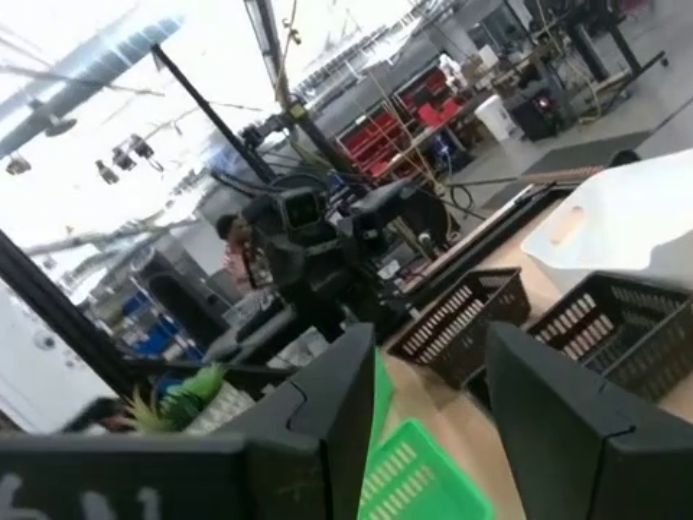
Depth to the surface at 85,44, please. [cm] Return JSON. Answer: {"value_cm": 289}
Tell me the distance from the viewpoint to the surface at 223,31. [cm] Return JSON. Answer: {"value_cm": 297}
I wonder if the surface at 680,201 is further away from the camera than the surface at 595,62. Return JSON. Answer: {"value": false}
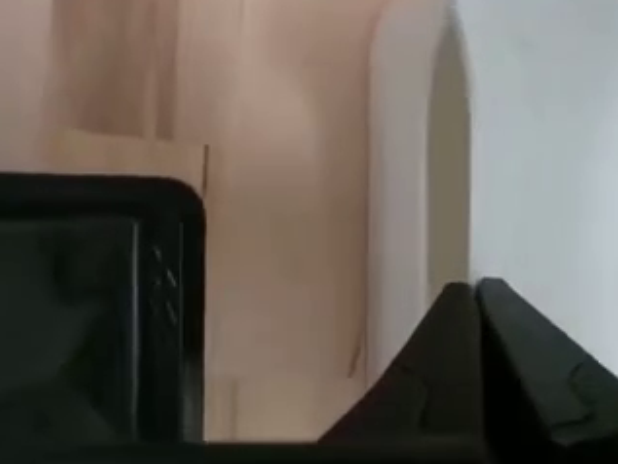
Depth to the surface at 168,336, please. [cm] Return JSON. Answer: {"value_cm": 17}
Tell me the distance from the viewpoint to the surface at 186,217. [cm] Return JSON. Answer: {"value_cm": 17}
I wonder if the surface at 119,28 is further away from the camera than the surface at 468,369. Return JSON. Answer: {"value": true}
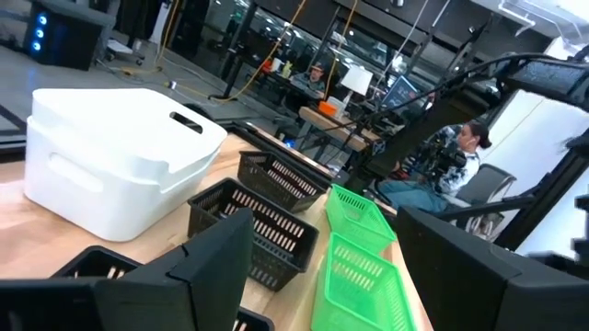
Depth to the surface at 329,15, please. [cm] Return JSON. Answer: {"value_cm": 344}
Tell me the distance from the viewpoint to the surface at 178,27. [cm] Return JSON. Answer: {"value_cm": 363}
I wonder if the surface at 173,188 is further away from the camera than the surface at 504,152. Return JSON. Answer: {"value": false}
